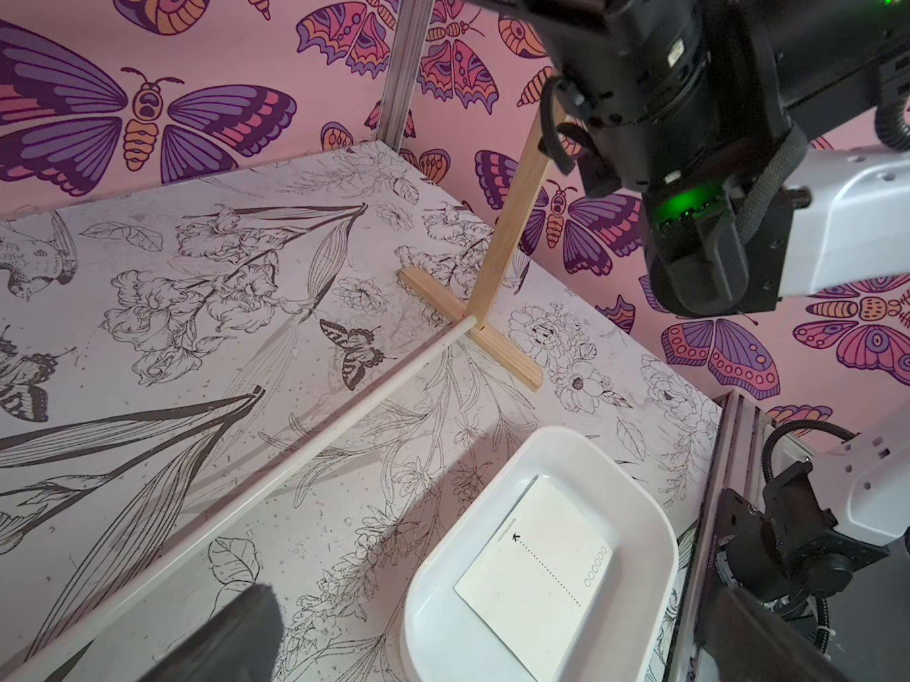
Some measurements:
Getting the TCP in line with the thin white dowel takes 26.4 cm to the left and 17.2 cm down.
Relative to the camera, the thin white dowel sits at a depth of 24.7 cm.
